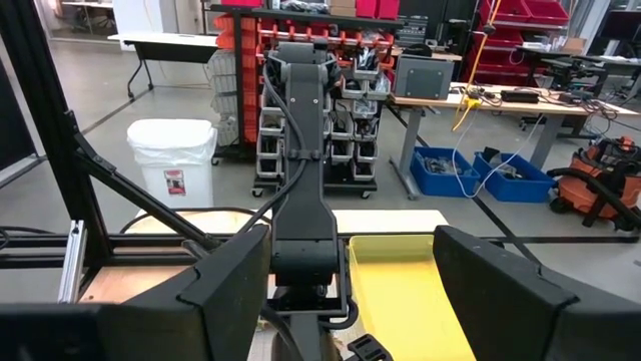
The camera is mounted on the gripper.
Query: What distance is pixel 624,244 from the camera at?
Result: 2.2 metres
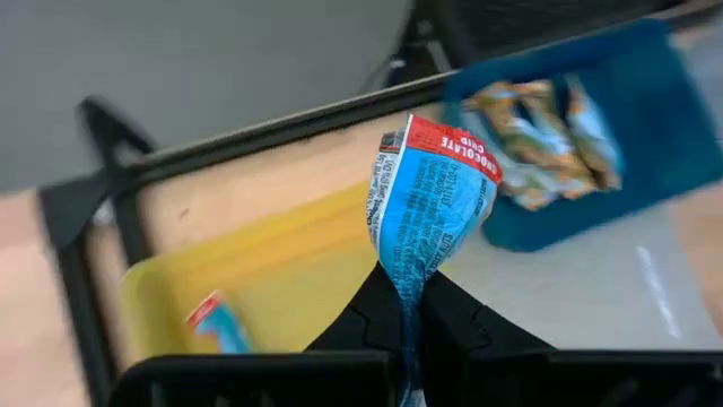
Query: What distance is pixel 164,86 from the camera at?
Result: 1.2 metres
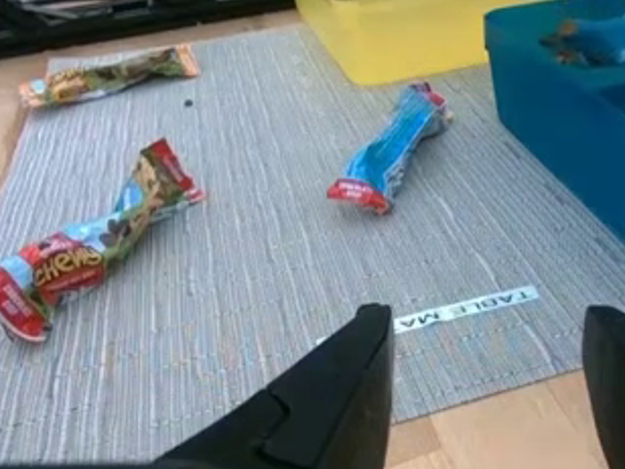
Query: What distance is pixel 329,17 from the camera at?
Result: 0.5 metres
